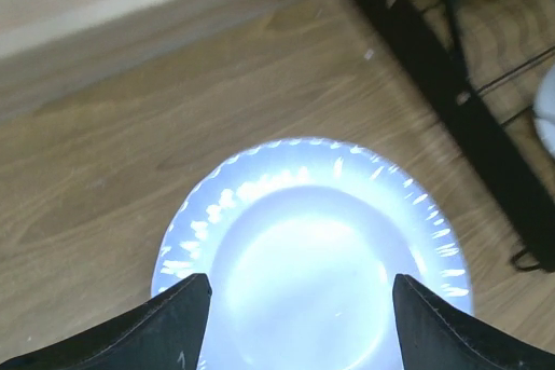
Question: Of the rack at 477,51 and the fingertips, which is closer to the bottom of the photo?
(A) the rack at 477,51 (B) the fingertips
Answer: (B) the fingertips

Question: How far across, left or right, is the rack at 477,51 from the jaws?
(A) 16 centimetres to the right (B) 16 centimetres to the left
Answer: (A) 16 centimetres to the right

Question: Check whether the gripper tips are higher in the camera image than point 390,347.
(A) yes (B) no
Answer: (A) yes

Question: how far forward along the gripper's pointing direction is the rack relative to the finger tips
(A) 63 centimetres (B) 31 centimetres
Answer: (B) 31 centimetres

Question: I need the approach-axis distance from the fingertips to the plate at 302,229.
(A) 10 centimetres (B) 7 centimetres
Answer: (A) 10 centimetres

